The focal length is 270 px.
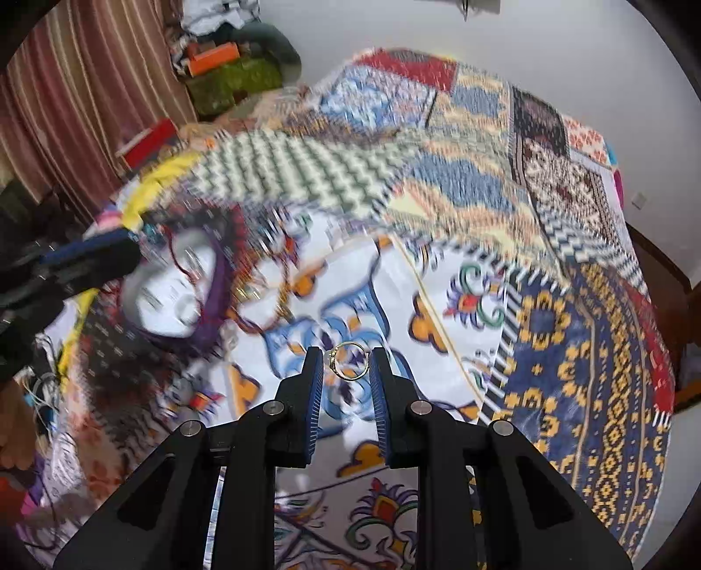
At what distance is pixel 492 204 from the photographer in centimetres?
22.7

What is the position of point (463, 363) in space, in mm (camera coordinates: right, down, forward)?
(76, 45, 152)

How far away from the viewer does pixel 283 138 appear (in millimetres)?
297

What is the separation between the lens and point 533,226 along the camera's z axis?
0.241 m

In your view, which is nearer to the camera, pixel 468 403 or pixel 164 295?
pixel 468 403

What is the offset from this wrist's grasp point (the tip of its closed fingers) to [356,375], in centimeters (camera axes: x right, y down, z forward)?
(0.9, 1.8, 3.7)

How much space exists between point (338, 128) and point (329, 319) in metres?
0.397

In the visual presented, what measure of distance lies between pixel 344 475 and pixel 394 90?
62.7 centimetres

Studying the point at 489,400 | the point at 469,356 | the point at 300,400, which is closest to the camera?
the point at 300,400

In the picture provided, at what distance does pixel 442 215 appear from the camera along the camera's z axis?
0.200 metres

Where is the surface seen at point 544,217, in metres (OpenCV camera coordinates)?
(0.264, -0.095, 0.271)

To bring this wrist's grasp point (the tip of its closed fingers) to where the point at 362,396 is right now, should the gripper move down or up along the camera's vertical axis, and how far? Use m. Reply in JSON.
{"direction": "down", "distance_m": 0.030}

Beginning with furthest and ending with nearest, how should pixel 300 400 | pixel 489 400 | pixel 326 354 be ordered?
pixel 326 354
pixel 489 400
pixel 300 400

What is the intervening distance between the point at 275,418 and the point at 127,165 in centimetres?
124.1

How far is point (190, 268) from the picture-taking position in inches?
7.67

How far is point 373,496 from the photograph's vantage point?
0.112 meters

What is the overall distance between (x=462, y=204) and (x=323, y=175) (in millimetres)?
128

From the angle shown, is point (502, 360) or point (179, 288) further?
point (179, 288)

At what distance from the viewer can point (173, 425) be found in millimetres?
147

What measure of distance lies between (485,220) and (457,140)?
0.257 metres

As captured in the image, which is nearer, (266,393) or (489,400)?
(489,400)

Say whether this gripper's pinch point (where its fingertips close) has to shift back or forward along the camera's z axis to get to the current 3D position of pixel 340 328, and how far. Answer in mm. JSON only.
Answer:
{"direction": "forward", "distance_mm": 49}

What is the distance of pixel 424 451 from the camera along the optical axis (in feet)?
0.202

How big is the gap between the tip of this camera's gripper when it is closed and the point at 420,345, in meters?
0.059

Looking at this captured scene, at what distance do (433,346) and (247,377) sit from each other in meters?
0.124

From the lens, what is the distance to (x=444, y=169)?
0.852ft

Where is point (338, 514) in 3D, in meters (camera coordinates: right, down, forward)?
(-0.002, 0.121, 0.109)
